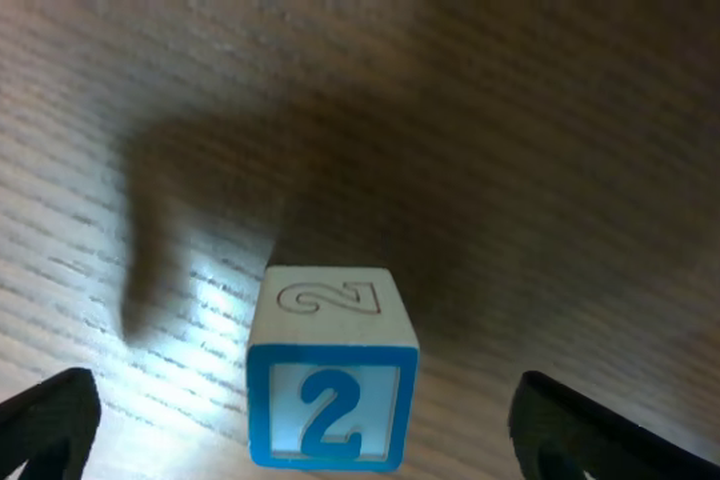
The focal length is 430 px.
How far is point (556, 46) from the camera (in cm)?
8.4
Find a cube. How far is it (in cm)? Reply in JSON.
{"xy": [334, 346], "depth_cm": 7.4}
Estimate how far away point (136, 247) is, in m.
0.10
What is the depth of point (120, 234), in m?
0.10
